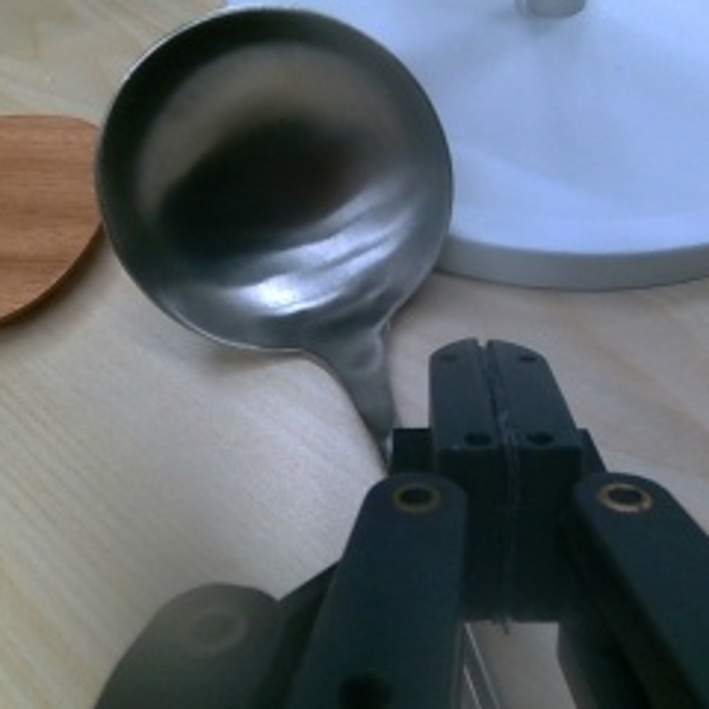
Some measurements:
The width of the shiny steel ladle bowl located at (x=279, y=187) is 68 mm.
In camera coordinates, the shiny steel ladle bowl located at (x=279, y=187) has a depth of 131 mm.
